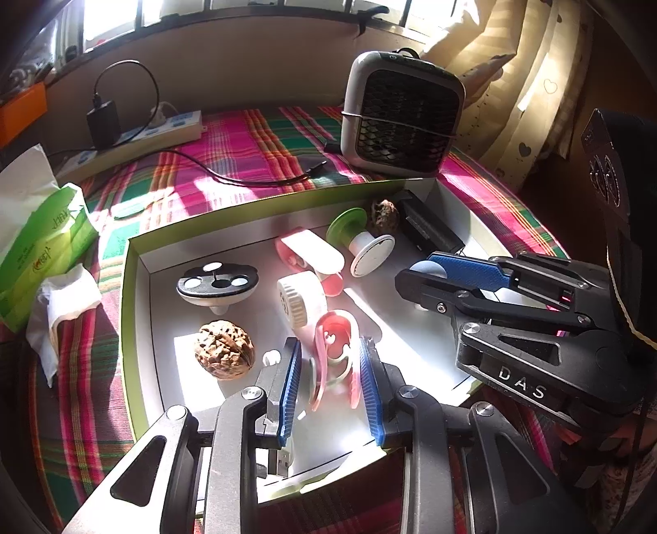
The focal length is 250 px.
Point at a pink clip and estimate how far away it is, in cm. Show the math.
Pixel: (302, 251)
Edges: (282, 235), (342, 280)
Size in the image = √((342 - 282)² + (280 - 235)²) = 75 px
True size ≈ 4.4 cm
Depth = focal length × true size / size in the image = 250 × 4.4 / 75 = 14.7 cm
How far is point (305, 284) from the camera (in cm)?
12.4
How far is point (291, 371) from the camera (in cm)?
9.3
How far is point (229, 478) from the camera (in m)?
0.043
